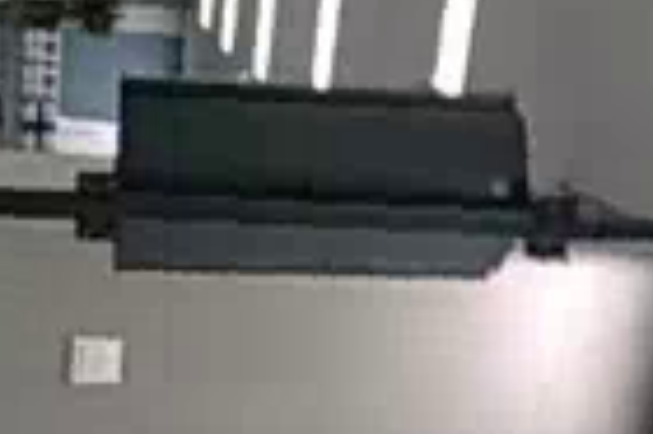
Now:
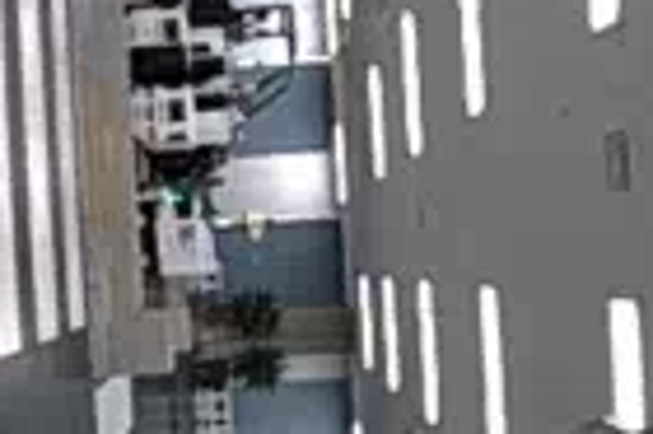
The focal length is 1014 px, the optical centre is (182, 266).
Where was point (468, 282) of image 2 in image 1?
out of view
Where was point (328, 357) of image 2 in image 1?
[165, 11]
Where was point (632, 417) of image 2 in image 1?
[446, 97]
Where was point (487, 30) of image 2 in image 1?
out of view
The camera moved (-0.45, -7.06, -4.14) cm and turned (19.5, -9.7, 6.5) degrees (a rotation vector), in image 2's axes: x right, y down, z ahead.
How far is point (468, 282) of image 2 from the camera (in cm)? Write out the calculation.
Match in image 1: out of view, so can't triangulate
Depth by eye ≈ 708.5 cm
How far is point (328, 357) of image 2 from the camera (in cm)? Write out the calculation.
Match in image 1: (165, 11)
Lens distortion: small
Without the rotation = (165, 11) rotated by (-19.5, 9.7, -6.5) degrees = (328, 355)
Disparity in y = 355 − 357 = -2 px, too small to triangulate
Depth by eye ≈ 1319.5 cm
